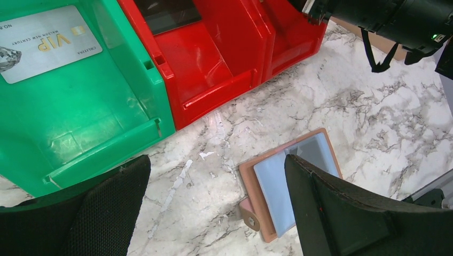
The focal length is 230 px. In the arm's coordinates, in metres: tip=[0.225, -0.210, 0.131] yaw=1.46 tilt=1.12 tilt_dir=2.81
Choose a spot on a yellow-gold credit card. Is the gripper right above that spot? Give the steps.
Yellow-gold credit card: pixel (47, 39)
Going straight down, the gripper lands at: (176, 166)
Offset right in the image ≈ -0.130 m
Offset up in the image ≈ 0.119 m
Image right, in the arm's axes = (cos(yaw), sin(yaw)) = (cos(1.46), sin(1.46)) = (0.111, 0.994)
Image up, in the arm's axes = (-sin(yaw), cos(yaw)) = (-0.994, 0.111)
Move = offset right * image right + offset up * image up = -0.130 * (0.111, 0.994) + 0.119 * (-0.994, 0.111) = (-0.133, -0.116) m
Target = tip + move = (0.225, -0.210) + (-0.133, -0.116) = (0.092, -0.326) m
Distance to move = sqrt((-0.133)^2 + (-0.116)^2) = 0.176 m
Lined up (within 0.02 m)? 0.176 >= 0.02, so no
